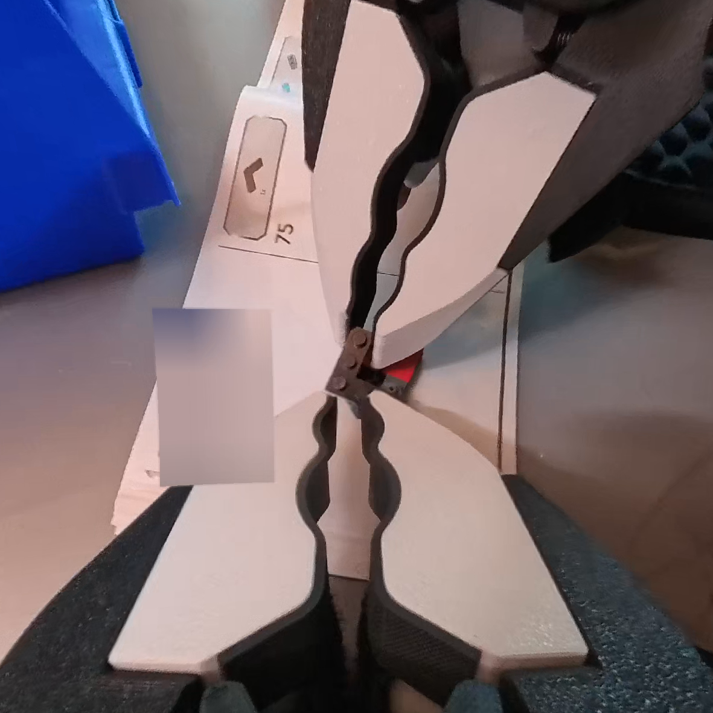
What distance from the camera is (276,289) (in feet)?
0.648

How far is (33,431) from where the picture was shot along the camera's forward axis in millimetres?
164

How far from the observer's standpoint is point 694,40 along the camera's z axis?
10.6cm

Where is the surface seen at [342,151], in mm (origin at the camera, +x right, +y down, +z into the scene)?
(-4, -54, 146)

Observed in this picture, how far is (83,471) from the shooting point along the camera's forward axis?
0.158 meters

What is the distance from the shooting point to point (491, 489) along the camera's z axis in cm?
8.9

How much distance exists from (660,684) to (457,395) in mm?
129

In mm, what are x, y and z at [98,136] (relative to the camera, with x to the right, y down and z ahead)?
(-73, -59, 148)

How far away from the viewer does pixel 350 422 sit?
17.3 centimetres

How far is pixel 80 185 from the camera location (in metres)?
0.160

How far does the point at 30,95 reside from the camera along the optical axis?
5.15 inches

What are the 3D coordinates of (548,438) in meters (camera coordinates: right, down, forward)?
(0.070, 0.032, 0.176)

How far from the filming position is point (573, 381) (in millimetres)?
188
